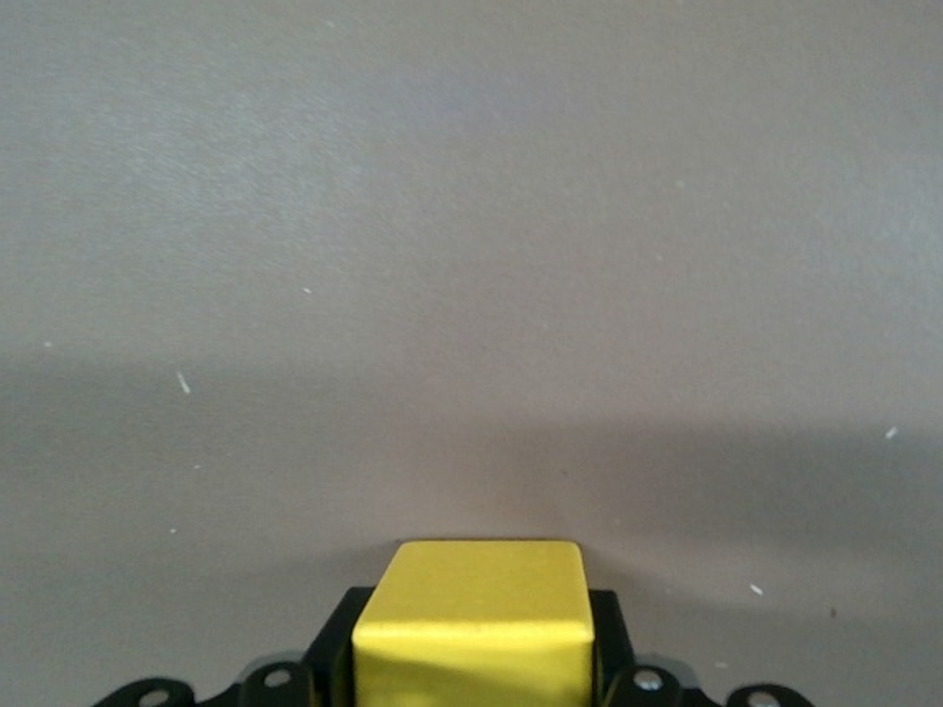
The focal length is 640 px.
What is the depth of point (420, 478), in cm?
17.7
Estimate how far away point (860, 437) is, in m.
0.171
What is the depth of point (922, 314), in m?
0.166
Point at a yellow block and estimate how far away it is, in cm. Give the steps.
Position in the image: (474, 630)
Edges: (355, 662), (591, 662)
Size in the image = 591 - 355 = 236 px
Physical size ≈ 4.9 cm
Distance from the camera = focal length * physical size / size in the image = 640 * 4.9 / 236 = 13.3 cm
